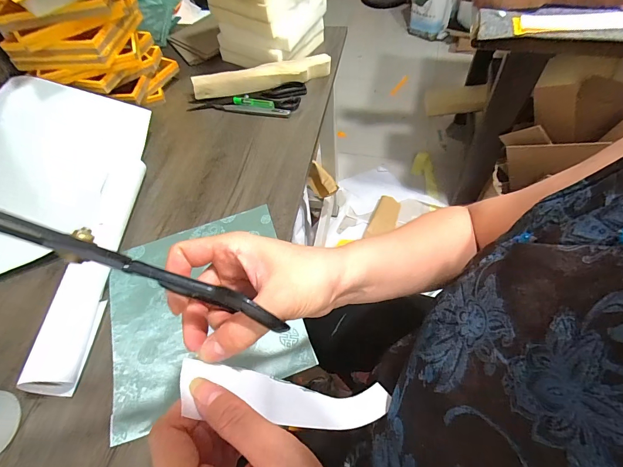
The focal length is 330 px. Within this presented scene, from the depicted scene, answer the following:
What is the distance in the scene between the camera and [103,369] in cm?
41.7

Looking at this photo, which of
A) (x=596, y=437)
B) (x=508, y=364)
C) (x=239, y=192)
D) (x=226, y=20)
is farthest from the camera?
(x=226, y=20)

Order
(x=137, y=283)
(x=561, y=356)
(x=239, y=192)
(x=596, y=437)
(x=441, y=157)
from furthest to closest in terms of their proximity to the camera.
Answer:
(x=441, y=157) → (x=239, y=192) → (x=137, y=283) → (x=561, y=356) → (x=596, y=437)

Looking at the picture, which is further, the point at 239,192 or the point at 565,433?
the point at 239,192

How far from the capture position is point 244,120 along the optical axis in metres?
0.65

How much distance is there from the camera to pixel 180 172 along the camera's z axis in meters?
0.58

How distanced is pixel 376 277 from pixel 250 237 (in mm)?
111

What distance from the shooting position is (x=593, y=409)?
0.15m

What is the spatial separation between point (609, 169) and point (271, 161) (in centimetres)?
46.0

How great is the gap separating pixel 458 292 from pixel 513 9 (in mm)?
816

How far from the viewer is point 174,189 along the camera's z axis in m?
0.56

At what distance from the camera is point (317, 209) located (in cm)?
137.6

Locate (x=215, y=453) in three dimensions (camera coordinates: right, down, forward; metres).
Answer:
(-0.054, 0.125, 0.188)

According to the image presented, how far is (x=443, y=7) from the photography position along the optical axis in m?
1.85

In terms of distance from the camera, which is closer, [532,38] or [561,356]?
[561,356]

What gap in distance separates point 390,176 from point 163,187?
1100 millimetres

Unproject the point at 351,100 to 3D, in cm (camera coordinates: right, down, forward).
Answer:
(20.9, -69.2, 173.2)

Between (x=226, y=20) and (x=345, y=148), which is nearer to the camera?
(x=226, y=20)

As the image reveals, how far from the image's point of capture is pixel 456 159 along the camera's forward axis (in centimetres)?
144.9

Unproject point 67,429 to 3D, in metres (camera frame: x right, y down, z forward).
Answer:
(-0.279, 0.224, 0.380)

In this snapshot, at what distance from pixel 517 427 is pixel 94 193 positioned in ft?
1.84

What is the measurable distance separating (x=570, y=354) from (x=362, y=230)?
1.17 metres

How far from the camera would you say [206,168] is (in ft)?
1.91
